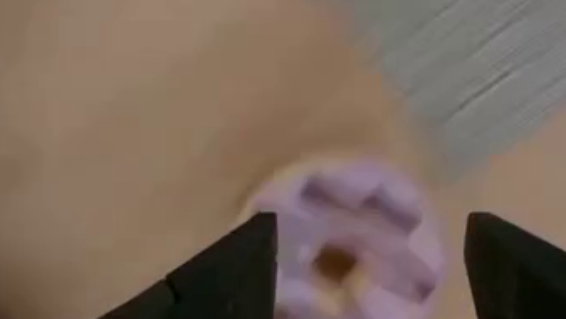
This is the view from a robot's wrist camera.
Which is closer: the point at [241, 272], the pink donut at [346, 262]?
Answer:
The point at [241, 272] is the nearer one.
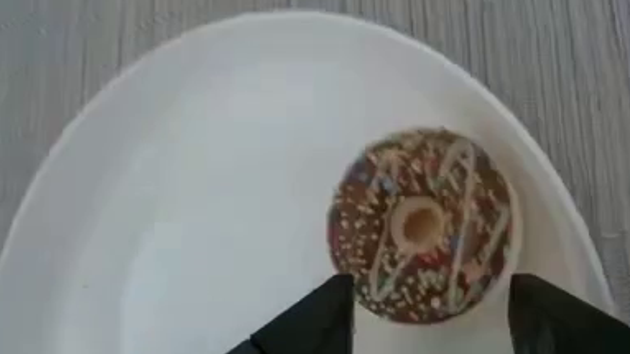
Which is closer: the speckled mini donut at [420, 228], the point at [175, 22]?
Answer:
The speckled mini donut at [420, 228] is the nearer one.
